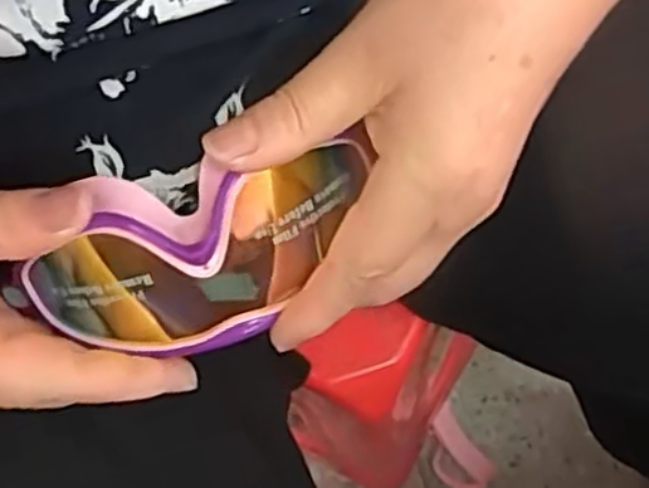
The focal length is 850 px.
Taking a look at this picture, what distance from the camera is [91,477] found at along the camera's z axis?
37.0 cm

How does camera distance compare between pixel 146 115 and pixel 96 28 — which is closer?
pixel 96 28

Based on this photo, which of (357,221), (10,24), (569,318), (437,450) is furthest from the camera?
(437,450)

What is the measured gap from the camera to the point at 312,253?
0.990ft

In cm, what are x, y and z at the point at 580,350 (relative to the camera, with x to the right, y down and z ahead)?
(14.9, 6.2, 48.9)

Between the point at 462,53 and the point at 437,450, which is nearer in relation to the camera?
the point at 462,53

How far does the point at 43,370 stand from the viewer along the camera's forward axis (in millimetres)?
273

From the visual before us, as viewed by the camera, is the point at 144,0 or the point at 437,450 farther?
the point at 437,450

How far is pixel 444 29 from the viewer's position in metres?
0.241

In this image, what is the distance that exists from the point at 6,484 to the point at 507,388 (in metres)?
0.654

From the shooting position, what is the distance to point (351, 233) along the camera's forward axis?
0.861 ft

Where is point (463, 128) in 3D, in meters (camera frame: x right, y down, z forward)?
(0.040, -0.033, 0.243)

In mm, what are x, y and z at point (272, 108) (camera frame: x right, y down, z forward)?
(-16, -41, 259)

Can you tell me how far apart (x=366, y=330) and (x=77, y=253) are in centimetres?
21.8

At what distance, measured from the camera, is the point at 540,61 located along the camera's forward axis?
25.2 centimetres

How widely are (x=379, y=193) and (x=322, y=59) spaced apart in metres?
0.044

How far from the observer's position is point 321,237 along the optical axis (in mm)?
303

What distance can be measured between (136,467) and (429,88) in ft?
0.733

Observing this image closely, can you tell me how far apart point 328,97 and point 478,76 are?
1.77 inches

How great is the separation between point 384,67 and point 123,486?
0.734 ft

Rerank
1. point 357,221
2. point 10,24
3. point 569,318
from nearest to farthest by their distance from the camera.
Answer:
point 10,24
point 357,221
point 569,318

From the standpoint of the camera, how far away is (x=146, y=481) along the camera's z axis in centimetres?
37.2

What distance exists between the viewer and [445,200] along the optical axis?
0.253m
